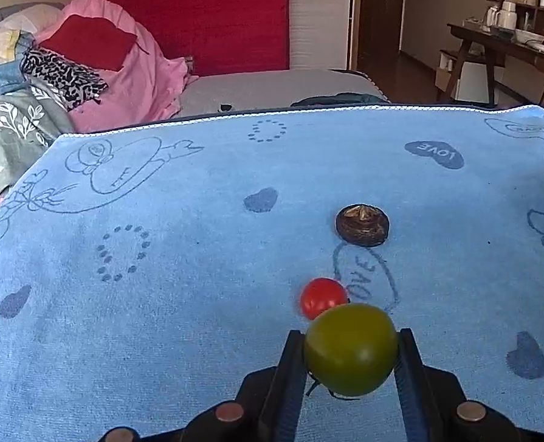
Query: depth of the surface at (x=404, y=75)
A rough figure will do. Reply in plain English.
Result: The camera is 3.8m from the surface at (x=404, y=75).
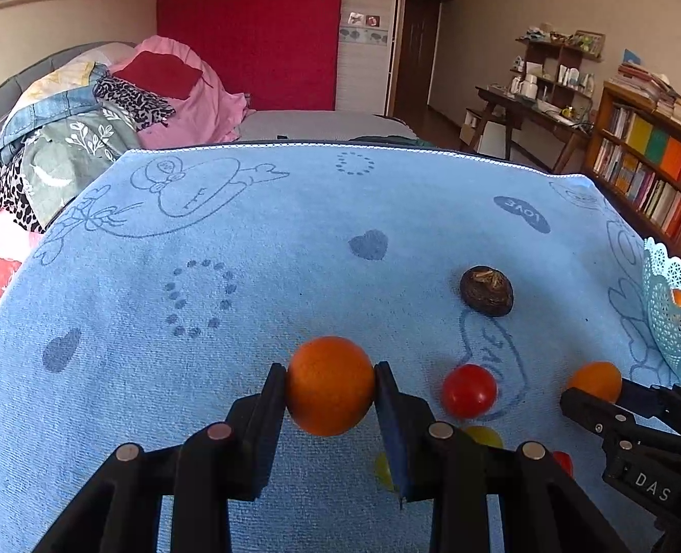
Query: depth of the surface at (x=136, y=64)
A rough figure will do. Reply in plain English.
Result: The camera is 1.1m from the surface at (x=136, y=64).
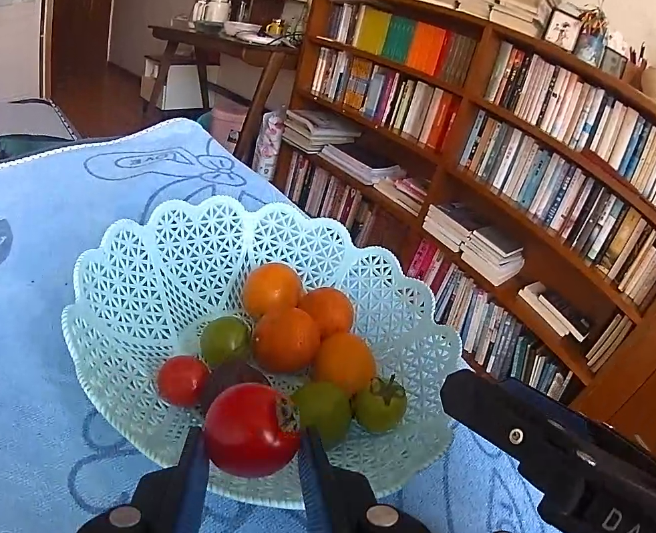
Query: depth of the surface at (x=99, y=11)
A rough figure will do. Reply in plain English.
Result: The camera is 3.9m from the surface at (x=99, y=11).
